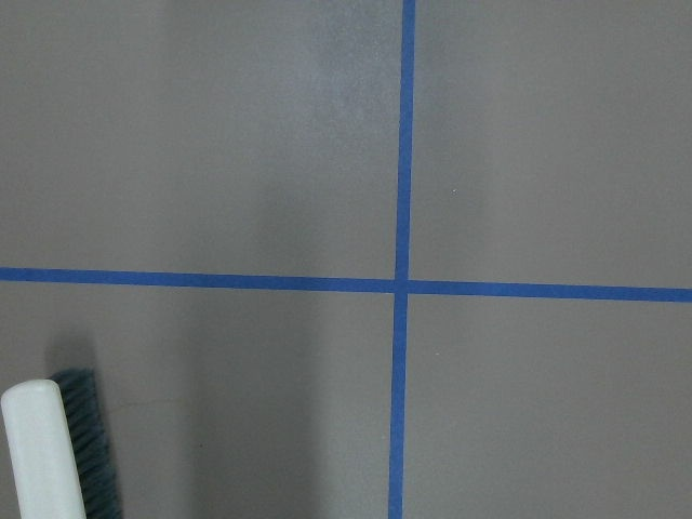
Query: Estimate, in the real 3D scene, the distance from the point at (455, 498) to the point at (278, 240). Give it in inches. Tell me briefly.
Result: Somewhere around 8.9 in.
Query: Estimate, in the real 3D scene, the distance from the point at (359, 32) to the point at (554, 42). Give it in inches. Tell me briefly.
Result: Somewhere around 5.8 in.
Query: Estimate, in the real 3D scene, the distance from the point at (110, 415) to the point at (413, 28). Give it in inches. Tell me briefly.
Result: Somewhere around 14.5 in.
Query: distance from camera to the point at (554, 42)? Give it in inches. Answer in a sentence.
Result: Its depth is about 14.9 in.
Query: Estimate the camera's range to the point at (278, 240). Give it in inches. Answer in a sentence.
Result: That's 14.7 in.
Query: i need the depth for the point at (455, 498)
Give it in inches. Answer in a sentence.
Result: Its depth is about 13.9 in.
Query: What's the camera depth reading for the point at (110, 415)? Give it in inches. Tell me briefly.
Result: Maybe 14.4 in.
